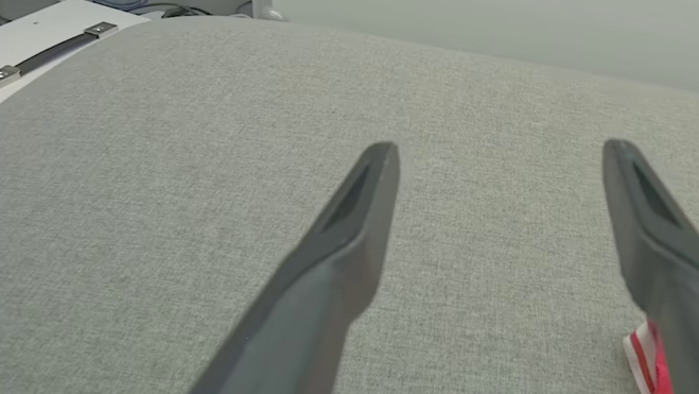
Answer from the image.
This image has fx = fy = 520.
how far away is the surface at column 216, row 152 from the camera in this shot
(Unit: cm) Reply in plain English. 35.1 centimeters from the camera.
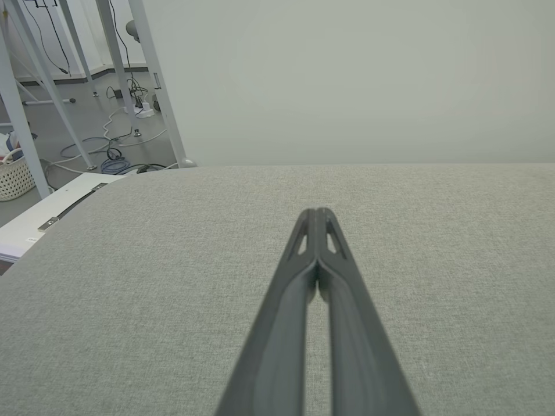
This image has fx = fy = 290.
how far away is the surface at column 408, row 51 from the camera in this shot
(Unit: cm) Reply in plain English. 52.0 centimeters from the camera.
